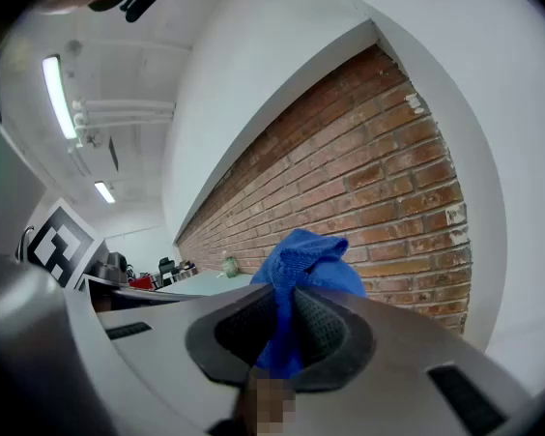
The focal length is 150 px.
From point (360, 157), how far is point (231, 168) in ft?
2.486

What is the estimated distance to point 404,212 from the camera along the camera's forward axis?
308mm

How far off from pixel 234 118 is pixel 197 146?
0.523 meters

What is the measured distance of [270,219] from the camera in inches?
28.34

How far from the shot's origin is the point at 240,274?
109.8cm

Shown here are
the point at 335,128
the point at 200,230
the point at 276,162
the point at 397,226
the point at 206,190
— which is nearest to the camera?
the point at 397,226

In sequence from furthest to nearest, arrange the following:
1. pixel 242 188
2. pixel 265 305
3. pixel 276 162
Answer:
1. pixel 242 188
2. pixel 276 162
3. pixel 265 305

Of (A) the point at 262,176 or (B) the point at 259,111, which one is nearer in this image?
(B) the point at 259,111

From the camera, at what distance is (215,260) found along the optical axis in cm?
152.5

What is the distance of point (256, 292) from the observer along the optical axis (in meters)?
0.090

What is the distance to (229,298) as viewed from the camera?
0.080 m

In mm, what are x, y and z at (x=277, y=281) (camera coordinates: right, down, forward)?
(3, 45, 99)

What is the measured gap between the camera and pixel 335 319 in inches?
2.42

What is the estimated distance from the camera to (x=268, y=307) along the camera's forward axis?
91mm

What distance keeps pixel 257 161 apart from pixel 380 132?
0.543 meters

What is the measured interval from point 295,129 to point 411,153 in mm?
400

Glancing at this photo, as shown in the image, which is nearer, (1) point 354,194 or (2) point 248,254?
(1) point 354,194

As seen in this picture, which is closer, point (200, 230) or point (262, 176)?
point (262, 176)

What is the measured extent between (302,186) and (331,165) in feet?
0.452

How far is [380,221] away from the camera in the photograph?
14.32 inches

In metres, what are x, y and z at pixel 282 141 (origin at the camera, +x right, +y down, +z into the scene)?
(0.040, -0.315, 0.556)

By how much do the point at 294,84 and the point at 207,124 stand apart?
626mm

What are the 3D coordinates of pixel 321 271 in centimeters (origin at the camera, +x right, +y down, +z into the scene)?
(3.3, 3.7, 9.5)
